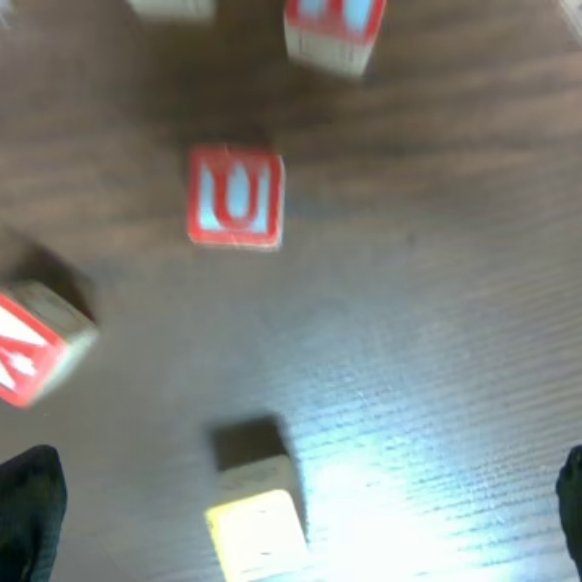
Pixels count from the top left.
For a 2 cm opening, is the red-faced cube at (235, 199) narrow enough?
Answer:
no
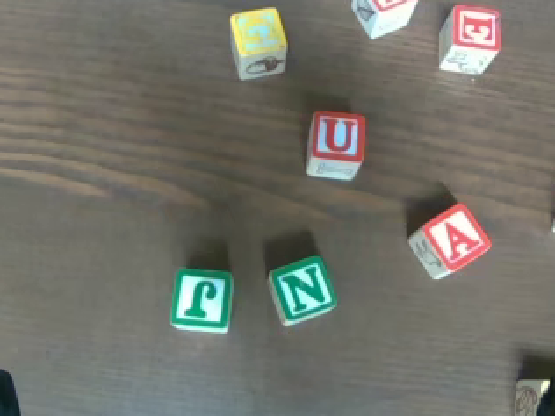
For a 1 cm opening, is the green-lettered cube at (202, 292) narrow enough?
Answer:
no
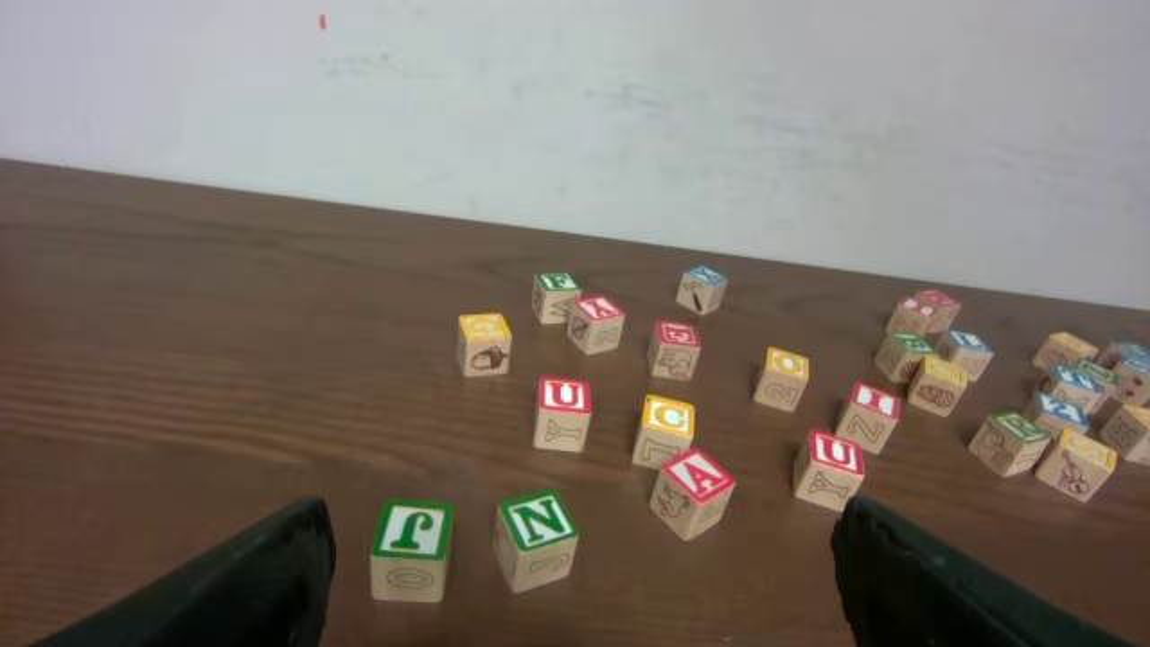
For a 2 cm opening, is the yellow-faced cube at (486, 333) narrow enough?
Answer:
no
